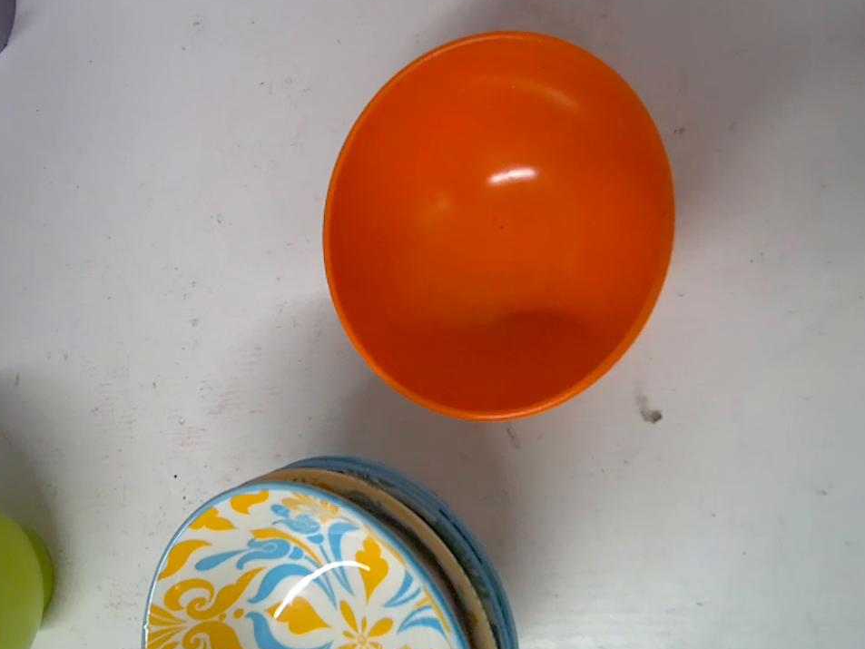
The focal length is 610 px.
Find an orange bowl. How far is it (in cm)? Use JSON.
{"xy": [499, 196], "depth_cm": 23.4}
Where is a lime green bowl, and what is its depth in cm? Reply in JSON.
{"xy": [3, 555], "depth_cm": 31.3}
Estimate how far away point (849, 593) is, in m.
0.205
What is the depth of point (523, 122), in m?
0.212
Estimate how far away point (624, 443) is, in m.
0.231
